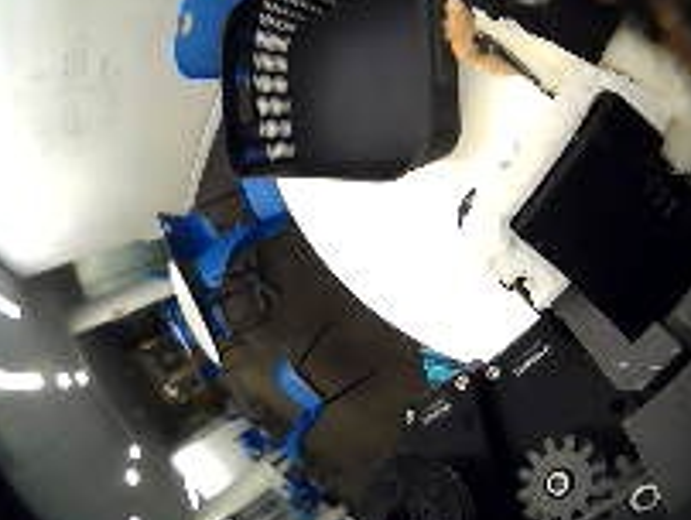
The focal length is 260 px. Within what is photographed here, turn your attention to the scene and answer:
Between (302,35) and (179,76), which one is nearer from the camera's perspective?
(302,35)

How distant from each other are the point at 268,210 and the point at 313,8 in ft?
3.107

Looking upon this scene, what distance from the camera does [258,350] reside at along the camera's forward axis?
356.0 cm

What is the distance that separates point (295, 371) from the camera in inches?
68.33

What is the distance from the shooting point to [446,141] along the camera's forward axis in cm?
23.7

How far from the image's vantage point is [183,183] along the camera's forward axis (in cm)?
289.5

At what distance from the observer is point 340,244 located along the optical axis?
481 millimetres

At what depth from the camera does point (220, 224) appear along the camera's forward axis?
2907mm

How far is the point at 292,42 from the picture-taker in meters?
0.377

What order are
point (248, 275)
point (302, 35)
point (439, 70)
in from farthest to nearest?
point (248, 275) > point (302, 35) > point (439, 70)

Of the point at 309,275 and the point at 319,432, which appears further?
the point at 319,432

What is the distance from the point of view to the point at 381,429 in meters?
2.239

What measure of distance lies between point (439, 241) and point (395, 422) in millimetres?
2243

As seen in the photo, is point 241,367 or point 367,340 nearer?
point 367,340

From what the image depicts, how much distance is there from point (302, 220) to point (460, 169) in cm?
34.2

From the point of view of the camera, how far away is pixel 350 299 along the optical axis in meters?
1.794

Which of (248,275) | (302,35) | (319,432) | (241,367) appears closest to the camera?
(302,35)

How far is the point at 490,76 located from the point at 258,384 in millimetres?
5108

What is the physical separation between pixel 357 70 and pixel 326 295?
1.746 meters

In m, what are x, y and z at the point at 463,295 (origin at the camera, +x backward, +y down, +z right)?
(-0.348, 0.057, 0.166)

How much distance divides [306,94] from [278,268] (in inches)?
79.38

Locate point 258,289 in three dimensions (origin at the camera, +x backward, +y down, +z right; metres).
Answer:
(-2.654, 0.312, -0.892)

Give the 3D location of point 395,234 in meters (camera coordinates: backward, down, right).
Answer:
(-0.389, -0.038, 0.075)
